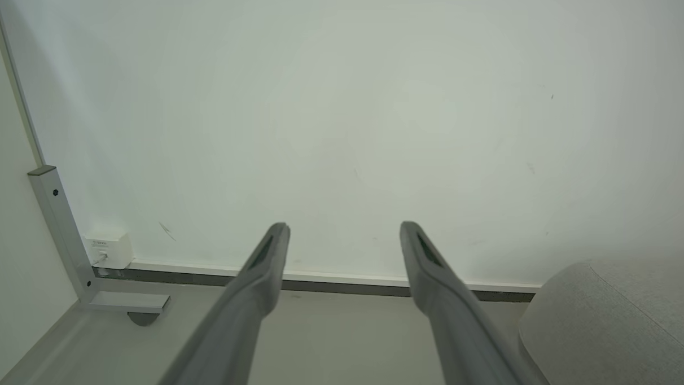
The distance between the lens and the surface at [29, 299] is 42 cm.
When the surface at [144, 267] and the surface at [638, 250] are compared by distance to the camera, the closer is the surface at [144, 267].
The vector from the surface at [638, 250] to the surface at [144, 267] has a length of 136 cm.
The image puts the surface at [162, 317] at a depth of 61 cm.
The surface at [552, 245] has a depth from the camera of 76 cm.
